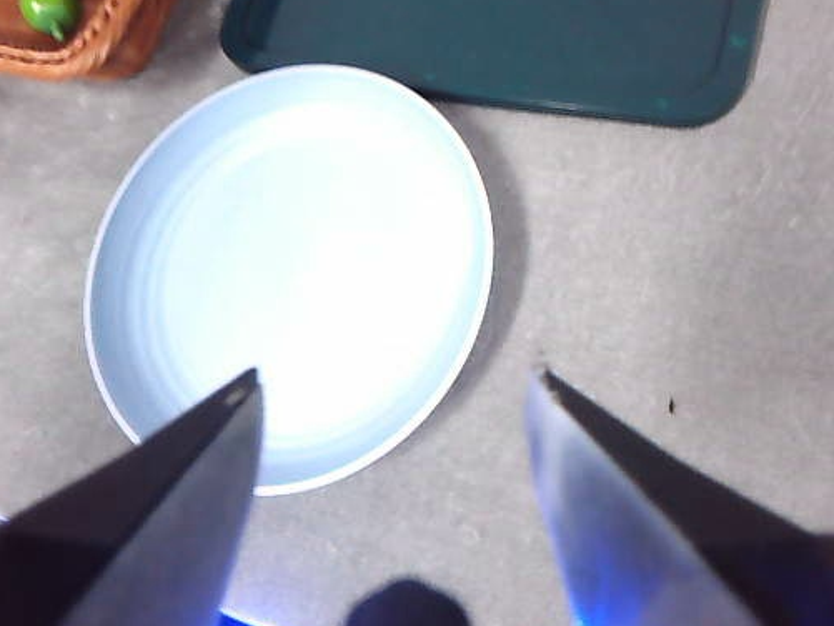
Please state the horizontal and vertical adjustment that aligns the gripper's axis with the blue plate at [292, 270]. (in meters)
left: 0.050, down: 0.071
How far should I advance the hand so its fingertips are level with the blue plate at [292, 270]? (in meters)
0.226
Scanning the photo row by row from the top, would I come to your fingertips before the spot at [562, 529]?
yes
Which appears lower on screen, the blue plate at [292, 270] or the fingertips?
the fingertips
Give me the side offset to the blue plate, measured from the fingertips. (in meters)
left: 0.050
